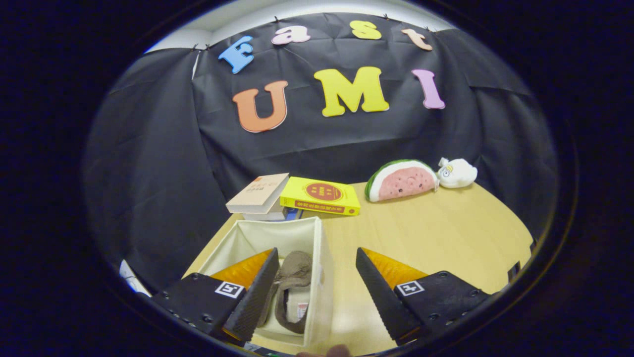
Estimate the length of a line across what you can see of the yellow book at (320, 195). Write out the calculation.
Physical size: about 26.3 cm
Opposite edges: (283, 190), (358, 201)
Size in pixels = sqrt((358 - 283)^2 + (201 - 190)^2) = 76 px
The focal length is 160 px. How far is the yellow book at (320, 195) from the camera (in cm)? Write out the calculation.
Distance = focal length * physical size / size in pixels = 160 * 26.3 / 76 = 55.4 cm
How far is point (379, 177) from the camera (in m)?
0.56
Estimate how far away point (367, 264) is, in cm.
11.0
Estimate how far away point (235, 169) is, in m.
0.87
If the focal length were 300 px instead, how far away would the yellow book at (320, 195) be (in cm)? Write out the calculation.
Distance = focal length * physical size / size in pixels = 300 * 26.3 / 76 = 103.8 cm
